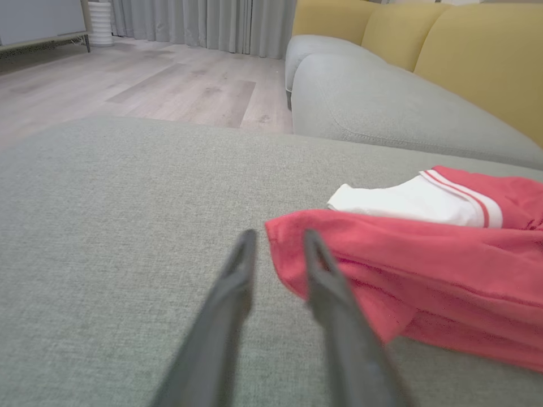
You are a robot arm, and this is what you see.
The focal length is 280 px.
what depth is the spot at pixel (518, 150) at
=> 591 mm
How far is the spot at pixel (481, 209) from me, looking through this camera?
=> 192 mm
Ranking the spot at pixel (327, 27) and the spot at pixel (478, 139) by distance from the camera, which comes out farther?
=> The spot at pixel (327, 27)
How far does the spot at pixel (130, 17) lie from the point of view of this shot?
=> 3116 mm
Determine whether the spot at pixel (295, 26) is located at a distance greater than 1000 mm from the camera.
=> Yes
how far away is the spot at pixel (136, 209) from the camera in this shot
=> 216 mm
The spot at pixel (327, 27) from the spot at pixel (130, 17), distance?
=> 2232 mm
